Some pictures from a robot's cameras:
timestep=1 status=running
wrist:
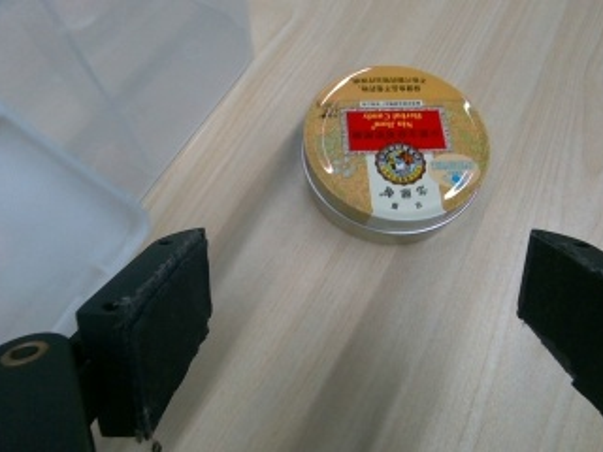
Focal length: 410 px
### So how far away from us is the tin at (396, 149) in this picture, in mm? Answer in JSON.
{"result_mm": 148}

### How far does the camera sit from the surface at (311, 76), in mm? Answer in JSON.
{"result_mm": 194}

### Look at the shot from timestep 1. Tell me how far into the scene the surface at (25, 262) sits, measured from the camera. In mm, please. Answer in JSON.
{"result_mm": 95}

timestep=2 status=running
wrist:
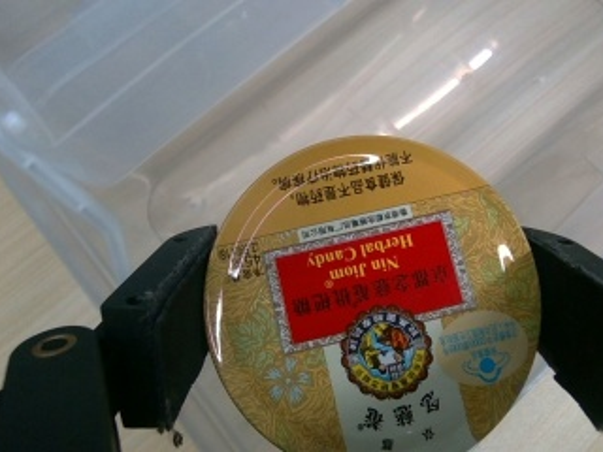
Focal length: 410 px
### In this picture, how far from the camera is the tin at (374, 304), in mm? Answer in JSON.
{"result_mm": 79}

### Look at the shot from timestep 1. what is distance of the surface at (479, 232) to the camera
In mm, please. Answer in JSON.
{"result_mm": 161}

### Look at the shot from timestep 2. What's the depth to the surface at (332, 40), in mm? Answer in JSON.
{"result_mm": 260}

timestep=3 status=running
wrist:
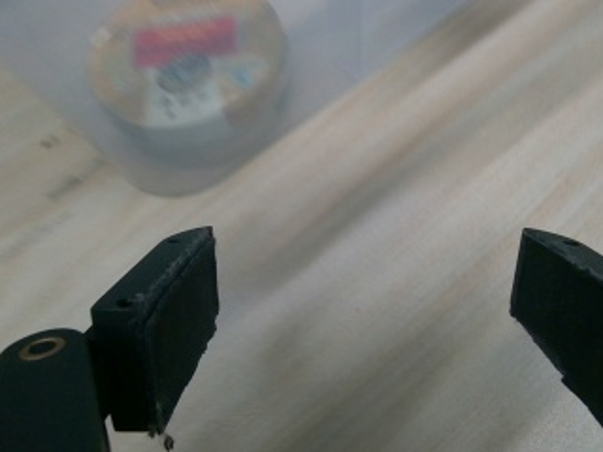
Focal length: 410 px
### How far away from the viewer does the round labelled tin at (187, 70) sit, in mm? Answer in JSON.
{"result_mm": 143}

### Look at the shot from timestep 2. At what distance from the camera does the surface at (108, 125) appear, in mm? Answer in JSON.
{"result_mm": 260}

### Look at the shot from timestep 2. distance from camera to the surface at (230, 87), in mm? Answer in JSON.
{"result_mm": 258}

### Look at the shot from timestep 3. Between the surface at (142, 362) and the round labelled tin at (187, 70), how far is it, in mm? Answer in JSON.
{"result_mm": 108}

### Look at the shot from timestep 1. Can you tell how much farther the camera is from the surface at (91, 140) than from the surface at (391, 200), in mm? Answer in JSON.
{"result_mm": 40}

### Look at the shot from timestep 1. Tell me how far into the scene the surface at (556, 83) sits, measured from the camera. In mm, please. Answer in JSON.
{"result_mm": 190}

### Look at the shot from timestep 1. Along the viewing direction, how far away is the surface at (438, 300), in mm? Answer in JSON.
{"result_mm": 151}

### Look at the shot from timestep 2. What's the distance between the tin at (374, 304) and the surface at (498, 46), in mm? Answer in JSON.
{"result_mm": 239}

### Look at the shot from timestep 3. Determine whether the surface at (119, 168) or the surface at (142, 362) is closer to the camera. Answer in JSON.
{"result": "surface at (142, 362)"}

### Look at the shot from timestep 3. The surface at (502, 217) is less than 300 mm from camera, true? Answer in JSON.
{"result": true}

